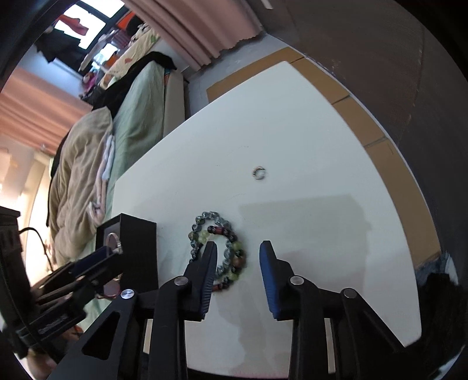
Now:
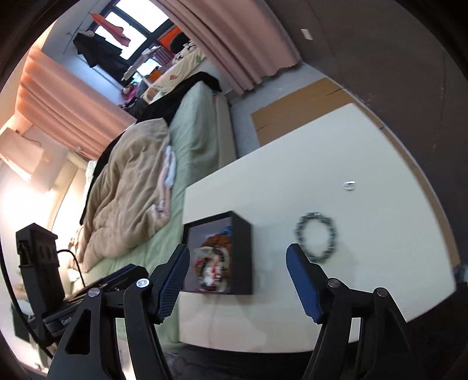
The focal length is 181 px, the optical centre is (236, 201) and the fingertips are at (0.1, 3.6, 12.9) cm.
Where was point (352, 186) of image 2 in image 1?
[262, 173]
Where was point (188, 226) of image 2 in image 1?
[102, 228]
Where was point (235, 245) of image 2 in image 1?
[123, 250]
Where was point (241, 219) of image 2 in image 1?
[138, 220]
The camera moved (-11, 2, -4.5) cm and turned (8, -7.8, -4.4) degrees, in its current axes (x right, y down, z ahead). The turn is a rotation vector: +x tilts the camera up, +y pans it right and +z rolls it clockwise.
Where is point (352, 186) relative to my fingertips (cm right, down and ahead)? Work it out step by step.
Same point in image 1: (262, 173)
Lens distortion: too large to triangulate
Depth ≈ 21.5 cm
Right of the camera ≈ 16.2 cm
Down from the camera ≈ -2.1 cm
Offset = (right, down, depth) - fingertips = (16.2, -2.1, 21.5) - (0.1, 3.6, 12.9) = (16.1, -5.7, 8.6) cm
Is that point where the fingertips would close? no
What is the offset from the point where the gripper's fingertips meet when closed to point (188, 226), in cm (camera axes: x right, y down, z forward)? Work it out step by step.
Same point in image 1: (102, 228)
Lens distortion: too large to triangulate
Depth ≈ 30.1 cm
Right of the camera ≈ -8.2 cm
Down from the camera ≈ 4.3 cm
Offset = (right, down, depth) - fingertips = (-8.2, 4.3, 30.1) - (0.1, 3.6, 12.9) = (-8.3, 0.7, 17.2) cm
Is that point where the fingertips would close? no
